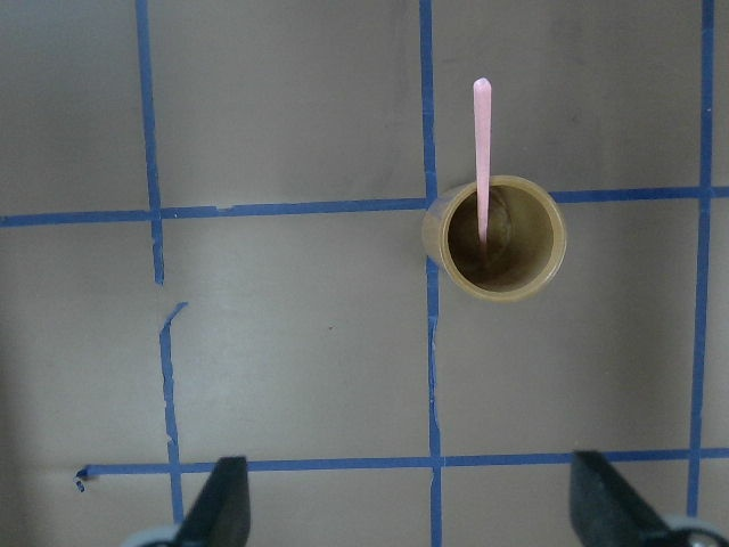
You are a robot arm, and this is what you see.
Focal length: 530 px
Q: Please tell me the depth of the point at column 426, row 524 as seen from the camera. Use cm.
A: Maybe 49.6 cm.
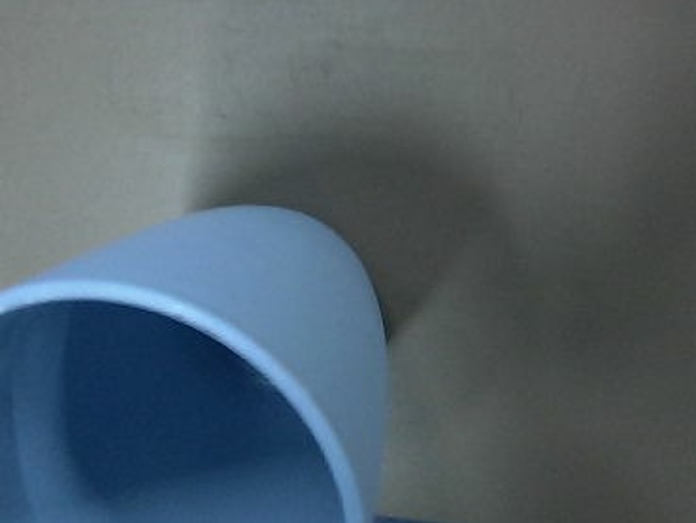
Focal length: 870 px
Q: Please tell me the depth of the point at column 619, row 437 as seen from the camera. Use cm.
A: Maybe 22.9 cm.
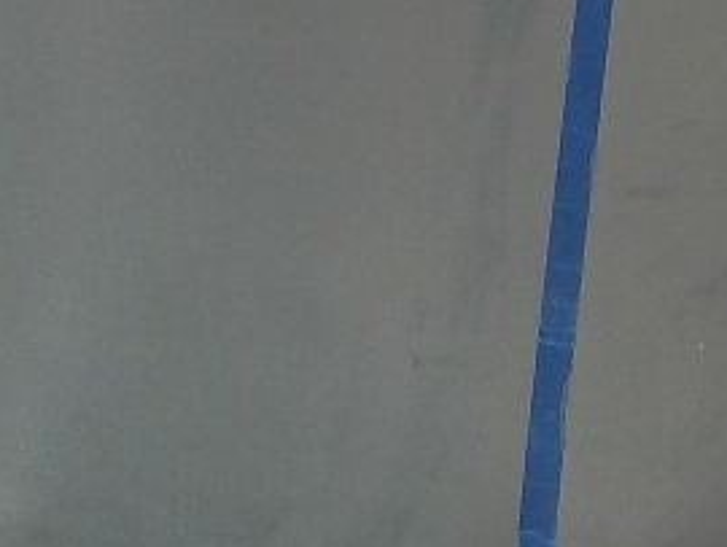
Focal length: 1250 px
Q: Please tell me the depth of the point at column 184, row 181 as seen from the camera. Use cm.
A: Maybe 34.1 cm.
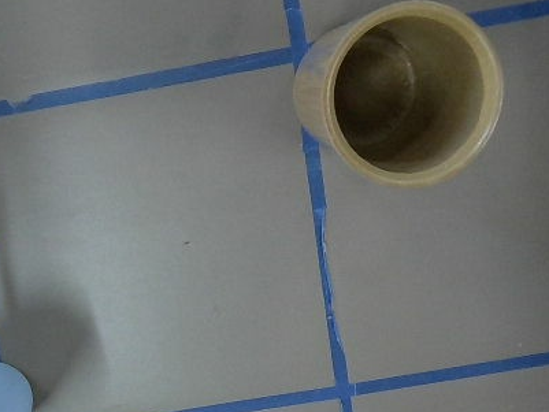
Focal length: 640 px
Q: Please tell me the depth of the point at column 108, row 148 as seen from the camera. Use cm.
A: Maybe 41.4 cm.
